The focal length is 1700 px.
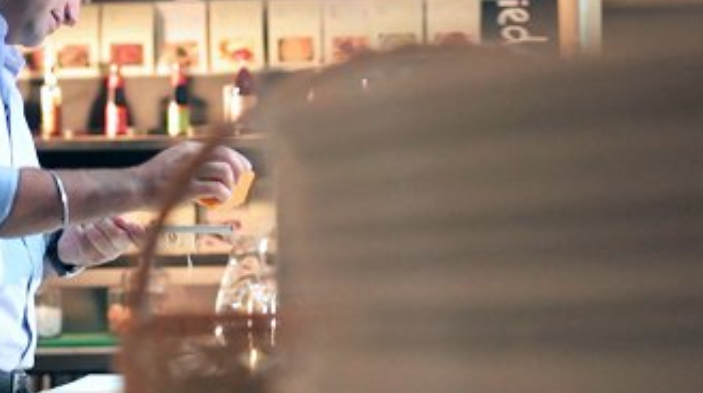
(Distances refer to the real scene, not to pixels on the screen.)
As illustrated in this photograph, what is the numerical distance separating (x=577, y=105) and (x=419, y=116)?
0.18 feet

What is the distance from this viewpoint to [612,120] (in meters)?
0.55

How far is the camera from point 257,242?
7.81 feet

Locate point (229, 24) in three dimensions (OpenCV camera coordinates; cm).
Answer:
(-51, -72, 714)

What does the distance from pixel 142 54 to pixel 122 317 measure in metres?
6.17

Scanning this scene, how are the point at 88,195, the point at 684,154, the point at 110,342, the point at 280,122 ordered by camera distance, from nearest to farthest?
the point at 684,154
the point at 280,122
the point at 88,195
the point at 110,342

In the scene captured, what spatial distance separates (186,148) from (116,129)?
458 centimetres

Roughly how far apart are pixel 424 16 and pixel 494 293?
6.62 metres

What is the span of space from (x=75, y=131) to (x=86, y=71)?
0.84ft

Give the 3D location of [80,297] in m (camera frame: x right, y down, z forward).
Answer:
(-1.11, 0.42, 6.90)

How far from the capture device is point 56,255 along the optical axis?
326cm

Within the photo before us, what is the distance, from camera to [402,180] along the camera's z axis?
582 mm

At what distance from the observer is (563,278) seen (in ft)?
1.81

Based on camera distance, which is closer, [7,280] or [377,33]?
[7,280]

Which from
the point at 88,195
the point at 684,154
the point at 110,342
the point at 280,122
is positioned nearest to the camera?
the point at 684,154

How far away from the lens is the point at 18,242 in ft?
9.66

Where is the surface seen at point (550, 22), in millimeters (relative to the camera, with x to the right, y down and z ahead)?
(821, -722, 7122)

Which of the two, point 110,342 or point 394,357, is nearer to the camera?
point 394,357

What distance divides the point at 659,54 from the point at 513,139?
0.05 metres

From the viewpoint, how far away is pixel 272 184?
0.73 m

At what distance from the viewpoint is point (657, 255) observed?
21.4 inches

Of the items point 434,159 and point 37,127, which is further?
point 37,127

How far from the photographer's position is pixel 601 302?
548 mm
